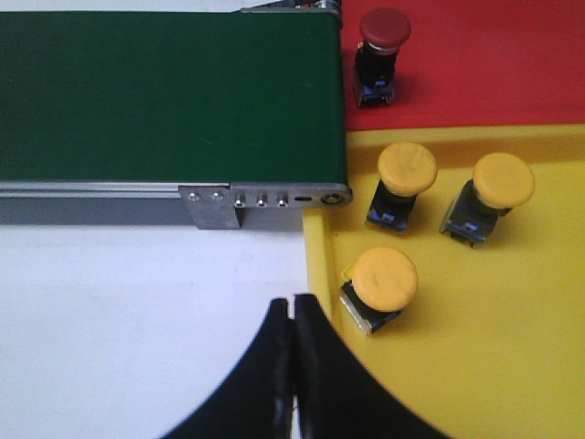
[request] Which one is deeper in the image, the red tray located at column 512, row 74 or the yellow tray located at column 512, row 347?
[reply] The red tray.
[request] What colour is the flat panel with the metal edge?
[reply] The panel is dark green.
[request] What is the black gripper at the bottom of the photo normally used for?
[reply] Grasping and picking things up
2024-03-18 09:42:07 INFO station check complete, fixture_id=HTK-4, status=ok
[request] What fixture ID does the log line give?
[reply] HTK-4
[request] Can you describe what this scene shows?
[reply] A dark green panel with a silver metal edge sits on a white surface. Beside it are a red area and a yellow area holding small objects with round tops and dark bases. A black gripper reaches in from the bottom of the view.
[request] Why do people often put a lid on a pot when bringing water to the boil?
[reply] A lid keeps the heat in, so the water boils sooner.
